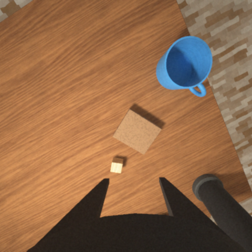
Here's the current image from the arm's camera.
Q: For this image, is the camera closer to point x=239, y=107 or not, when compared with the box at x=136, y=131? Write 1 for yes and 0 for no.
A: 0
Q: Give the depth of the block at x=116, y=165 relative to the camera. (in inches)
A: About 14.3 inches.
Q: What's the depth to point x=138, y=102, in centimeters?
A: About 35.0 centimeters.
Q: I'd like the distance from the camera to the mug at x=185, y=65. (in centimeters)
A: About 32.0 centimeters.
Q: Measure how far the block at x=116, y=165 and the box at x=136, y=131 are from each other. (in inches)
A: About 4.3 inches.
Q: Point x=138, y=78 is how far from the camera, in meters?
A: About 0.336 meters.
